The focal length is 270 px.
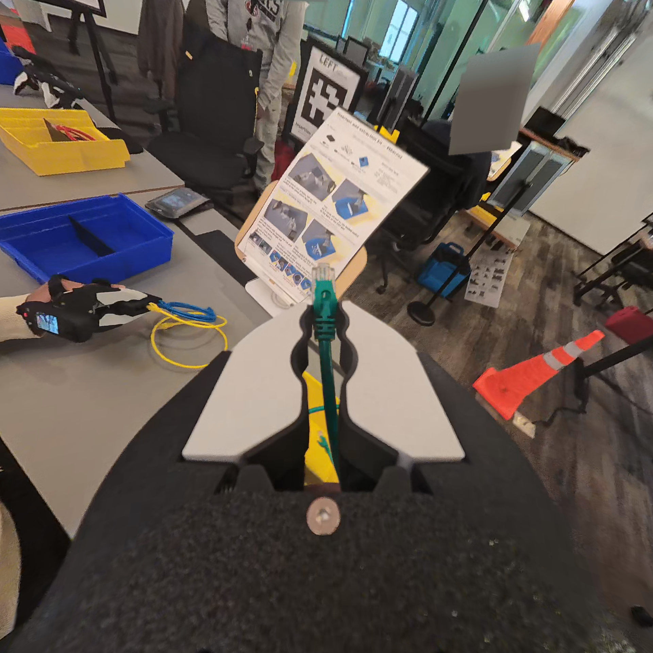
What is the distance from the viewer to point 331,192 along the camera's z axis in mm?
666

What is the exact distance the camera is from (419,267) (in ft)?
8.883

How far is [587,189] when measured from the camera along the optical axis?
15.949 feet

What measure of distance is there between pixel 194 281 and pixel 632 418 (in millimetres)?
3430

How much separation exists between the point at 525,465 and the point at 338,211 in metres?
0.672

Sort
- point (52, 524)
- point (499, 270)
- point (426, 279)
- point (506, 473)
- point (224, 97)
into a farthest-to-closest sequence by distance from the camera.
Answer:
1. point (426, 279)
2. point (499, 270)
3. point (224, 97)
4. point (52, 524)
5. point (506, 473)

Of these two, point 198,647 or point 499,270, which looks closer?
point 198,647

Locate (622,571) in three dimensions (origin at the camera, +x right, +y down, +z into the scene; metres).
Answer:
(1.521, 1.259, 1.406)

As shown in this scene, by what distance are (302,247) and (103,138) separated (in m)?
0.997

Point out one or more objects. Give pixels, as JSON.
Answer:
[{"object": "green cord", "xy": [324, 311]}]

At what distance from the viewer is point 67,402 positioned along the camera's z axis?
52.3 cm

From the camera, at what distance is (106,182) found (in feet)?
3.132

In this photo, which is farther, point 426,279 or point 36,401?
point 426,279

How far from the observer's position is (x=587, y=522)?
1522mm

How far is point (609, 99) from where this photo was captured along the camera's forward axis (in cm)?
427.6

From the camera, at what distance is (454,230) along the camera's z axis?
3586 millimetres

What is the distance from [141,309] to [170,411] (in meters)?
0.626

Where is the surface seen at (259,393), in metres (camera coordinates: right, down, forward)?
(-0.019, 0.019, 0.078)
